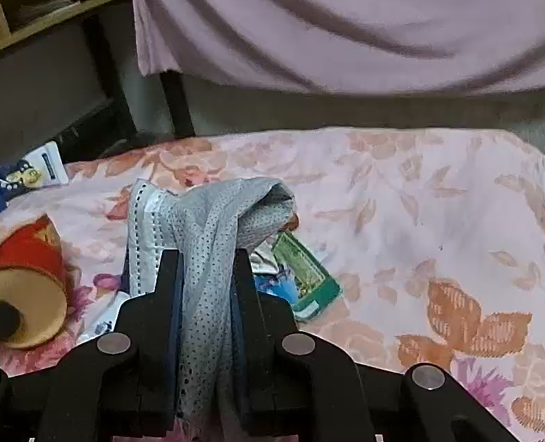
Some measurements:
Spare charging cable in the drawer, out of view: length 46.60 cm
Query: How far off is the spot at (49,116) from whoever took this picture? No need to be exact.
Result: I'd estimate 1.24 m.
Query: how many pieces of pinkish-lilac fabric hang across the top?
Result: One
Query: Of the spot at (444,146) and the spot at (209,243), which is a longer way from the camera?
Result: That's the spot at (444,146).
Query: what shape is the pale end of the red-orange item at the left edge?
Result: It's rounded.
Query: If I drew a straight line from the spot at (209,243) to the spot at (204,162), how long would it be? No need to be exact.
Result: Just about 0.24 m.
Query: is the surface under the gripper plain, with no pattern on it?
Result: No, it has a leafy floral print.
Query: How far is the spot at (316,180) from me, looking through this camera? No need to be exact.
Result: That's 0.31 m.
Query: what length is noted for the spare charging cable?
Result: The spare charging cable is listed as 46.60 cm long.
